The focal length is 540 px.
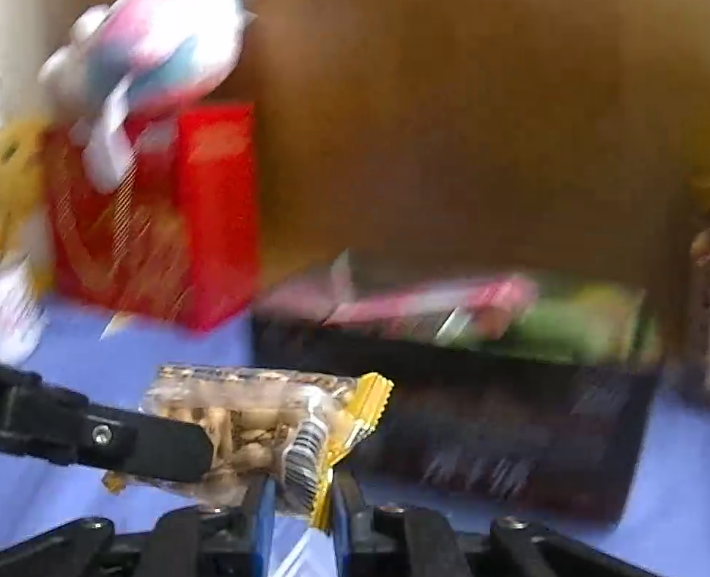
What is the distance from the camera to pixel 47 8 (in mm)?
579

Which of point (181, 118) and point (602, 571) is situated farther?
point (181, 118)

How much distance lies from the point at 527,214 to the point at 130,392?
1.125 ft

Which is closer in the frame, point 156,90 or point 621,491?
point 621,491

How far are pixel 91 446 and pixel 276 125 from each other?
0.442 metres

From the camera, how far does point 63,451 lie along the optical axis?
10.6cm

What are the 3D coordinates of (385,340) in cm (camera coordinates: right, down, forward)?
(1.4, 2.3, 24.2)

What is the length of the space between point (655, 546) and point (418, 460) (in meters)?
0.124

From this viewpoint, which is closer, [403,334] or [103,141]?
[403,334]

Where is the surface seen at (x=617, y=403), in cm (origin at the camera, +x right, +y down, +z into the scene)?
(11.0, 4.4, 20.5)

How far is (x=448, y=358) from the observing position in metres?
0.231

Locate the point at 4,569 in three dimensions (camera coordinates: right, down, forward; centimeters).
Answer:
(-5.1, 4.0, 6.0)

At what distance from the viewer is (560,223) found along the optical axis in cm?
43.2

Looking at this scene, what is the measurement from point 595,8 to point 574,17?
0.019 meters

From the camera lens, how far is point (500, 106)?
1.372 feet

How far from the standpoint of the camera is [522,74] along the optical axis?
0.400 m

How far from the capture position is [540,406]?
21.9 centimetres

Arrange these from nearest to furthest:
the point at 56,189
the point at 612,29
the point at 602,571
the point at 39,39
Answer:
the point at 602,571, the point at 612,29, the point at 56,189, the point at 39,39

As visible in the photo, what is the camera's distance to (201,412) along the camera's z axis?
0.515 feet

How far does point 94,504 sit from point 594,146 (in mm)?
424

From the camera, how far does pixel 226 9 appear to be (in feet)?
1.411

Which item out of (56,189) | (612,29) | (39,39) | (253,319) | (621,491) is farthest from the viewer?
(39,39)

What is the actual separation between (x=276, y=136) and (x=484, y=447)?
1.246ft
